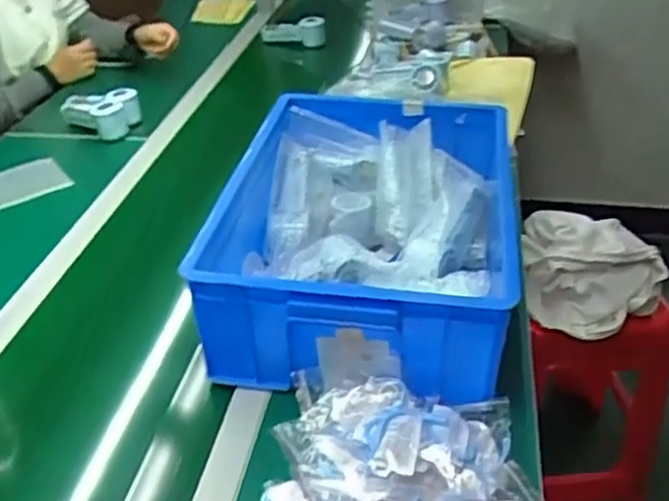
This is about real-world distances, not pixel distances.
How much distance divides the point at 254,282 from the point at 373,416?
189 mm

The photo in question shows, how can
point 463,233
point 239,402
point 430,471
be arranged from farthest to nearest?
1. point 463,233
2. point 239,402
3. point 430,471

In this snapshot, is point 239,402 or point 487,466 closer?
point 487,466

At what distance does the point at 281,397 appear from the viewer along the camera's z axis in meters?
0.77

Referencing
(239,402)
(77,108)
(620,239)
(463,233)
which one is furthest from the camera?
(77,108)

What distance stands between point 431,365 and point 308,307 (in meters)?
0.17

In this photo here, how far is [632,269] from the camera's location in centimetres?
112.0

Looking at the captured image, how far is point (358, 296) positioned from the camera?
67.5 cm

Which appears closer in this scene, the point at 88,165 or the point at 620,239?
the point at 620,239

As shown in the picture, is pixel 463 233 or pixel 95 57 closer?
pixel 463 233

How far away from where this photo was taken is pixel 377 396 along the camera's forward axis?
2.413 ft

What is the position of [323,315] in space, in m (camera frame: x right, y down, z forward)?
(-0.011, 0.066, 0.693)

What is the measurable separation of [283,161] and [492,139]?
1.102 feet

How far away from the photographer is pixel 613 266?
44.24 inches

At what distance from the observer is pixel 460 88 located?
1392 millimetres

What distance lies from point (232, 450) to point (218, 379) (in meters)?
0.10

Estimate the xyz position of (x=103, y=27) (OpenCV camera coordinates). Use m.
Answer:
(-0.541, -0.523, 1.630)

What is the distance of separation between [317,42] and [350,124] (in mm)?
690

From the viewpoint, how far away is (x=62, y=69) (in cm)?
157.3

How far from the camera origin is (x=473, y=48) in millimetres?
1380

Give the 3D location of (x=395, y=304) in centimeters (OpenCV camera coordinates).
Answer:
(6.0, 5.3, 66.9)

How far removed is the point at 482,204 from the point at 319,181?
24.1 centimetres

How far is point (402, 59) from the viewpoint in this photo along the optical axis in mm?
1380
